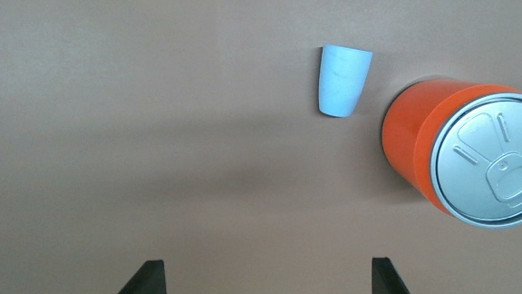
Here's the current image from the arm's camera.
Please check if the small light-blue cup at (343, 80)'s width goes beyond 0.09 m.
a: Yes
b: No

b

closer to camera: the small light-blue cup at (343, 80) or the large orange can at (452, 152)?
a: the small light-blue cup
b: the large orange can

b

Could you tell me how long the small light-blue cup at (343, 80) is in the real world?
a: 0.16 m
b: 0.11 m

b

